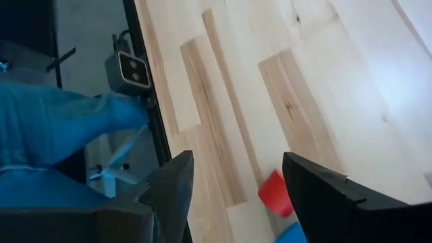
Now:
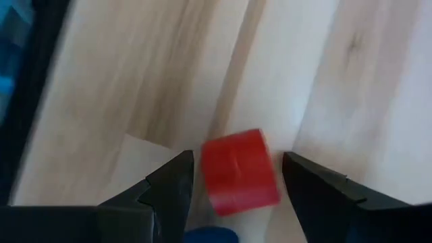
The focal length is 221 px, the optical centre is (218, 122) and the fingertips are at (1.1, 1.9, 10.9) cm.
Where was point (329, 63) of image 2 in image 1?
[283, 120]
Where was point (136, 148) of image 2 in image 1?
[233, 211]
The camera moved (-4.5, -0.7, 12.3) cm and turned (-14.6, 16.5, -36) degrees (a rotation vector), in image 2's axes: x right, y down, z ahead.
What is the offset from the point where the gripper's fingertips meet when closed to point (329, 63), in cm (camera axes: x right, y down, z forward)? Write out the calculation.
Same point in image 1: (283, 120)
Lens distortion: small
Without the rotation = (283, 120) rotated by (14.6, -16.5, 36) degrees = (228, 86)
Parallax in x = 228 - 329 = -101 px
Pixels from centre = 228 - 218 = 10 px
Depth = (focal length * move right - pixels from centre * move ahead) / parallax = (221 * (-4.5) - 10 * 12.3) / (-101) = (-994.5 - 123) / (-101) = -1117.5 / (-101) = 11.1 cm
Right of the camera = (x - centre x) * depth / focal length = (329 - 218) * 11.1 / 221 = 5.6 cm
Down from the camera = (y - centre y) * depth / focal length = (63 - 122) * 11.1 / 221 = -3.0 cm
From the fingertips = (right, down, depth) - fingertips = (5.6, -3.0, 11.1) - (1.1, 1.9, 10.9) = (4.5, -4.9, 0.2) cm
Between the fingers? no
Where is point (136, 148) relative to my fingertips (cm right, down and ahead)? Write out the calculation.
Same point in image 1: (233, 211)
Lens distortion: small
Without the rotation = (233, 211) rotated by (14.6, -16.5, 36) degrees = (135, 129)
Parallax in y = 129 - 148 = -19 px
Pixels from centre = 129 - 122 = 7 px
Depth = (focal length * move down - pixels from centre * move ahead) / parallax = (221 * (-0.7) - 7 * 12.3) / (-19) = (-154.7 - 86.1) / (-19) = -240.8 / (-19) = 12.7 cm
Right of the camera = (x - centre x) * depth / focal length = (136 - 218) * 12.7 / 221 = -4.7 cm
Down from the camera = (y - centre y) * depth / focal length = (148 - 122) * 12.7 / 221 = 1.5 cm
From the fingertips = (right, down, depth) - fingertips = (-4.7, 1.5, 12.7) - (1.1, 1.9, 10.9) = (-5.8, -0.4, 1.8) cm
Between the fingers? no
